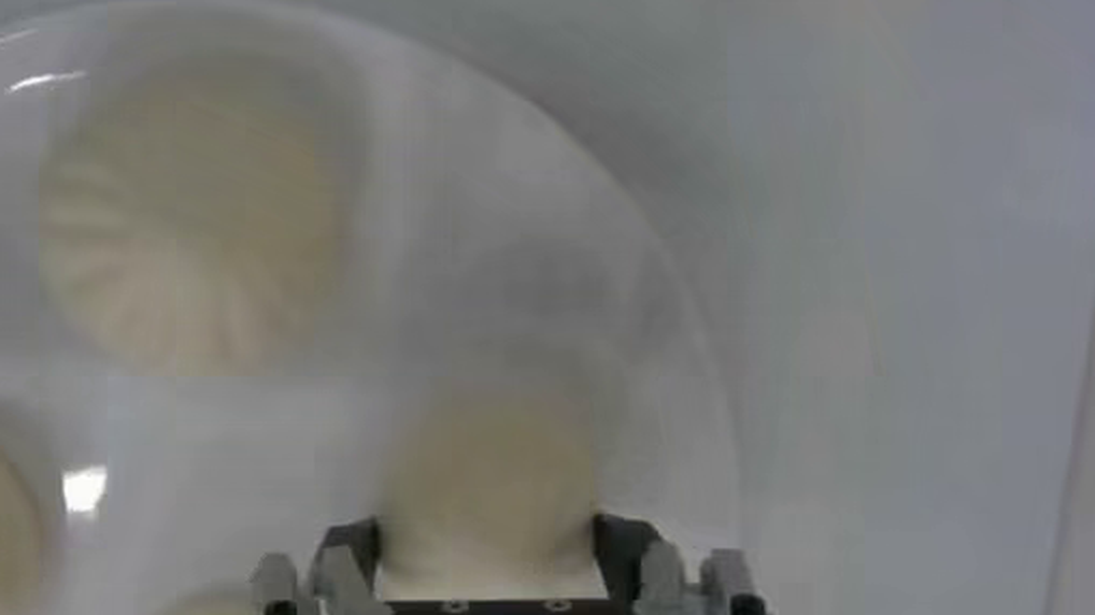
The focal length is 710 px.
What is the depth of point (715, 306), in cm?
25.9
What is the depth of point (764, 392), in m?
0.266
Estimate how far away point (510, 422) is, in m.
0.234
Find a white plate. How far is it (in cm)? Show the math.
Position in the image: (196, 476)
Endpoints: (60, 14), (245, 578)
Apparent span = sqrt((245 - 60)^2 + (578 - 14)^2) = 594 px
Actual span: about 16.8 cm
Distance from the camera = focal length * actual span / apparent span = 710 * 16.8 / 594 = 20.1 cm
